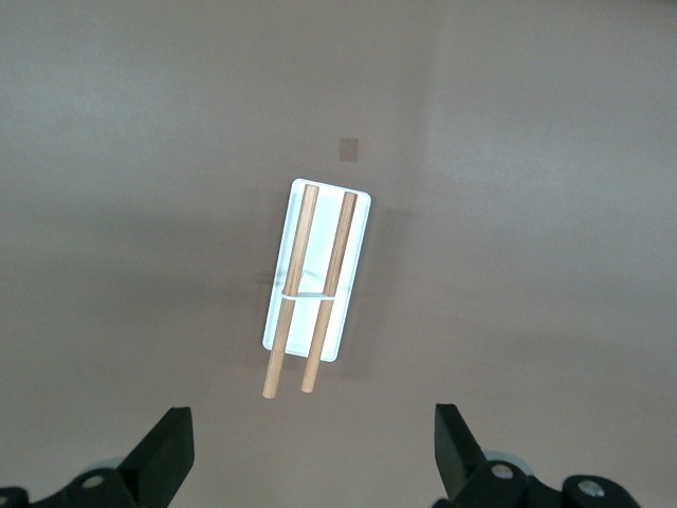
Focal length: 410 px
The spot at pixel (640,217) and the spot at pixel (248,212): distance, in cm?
~53.4 centimetres
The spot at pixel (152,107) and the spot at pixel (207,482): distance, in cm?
~54.7 centimetres
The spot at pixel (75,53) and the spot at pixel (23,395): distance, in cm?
~48.3 centimetres
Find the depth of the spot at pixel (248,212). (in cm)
~55.1 centimetres
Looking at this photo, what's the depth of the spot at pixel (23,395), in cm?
~59.3 centimetres
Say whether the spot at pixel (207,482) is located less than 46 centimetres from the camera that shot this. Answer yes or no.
no
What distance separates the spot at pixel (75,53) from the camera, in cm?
~51.6 centimetres
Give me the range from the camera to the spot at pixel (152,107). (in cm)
~52.8 centimetres
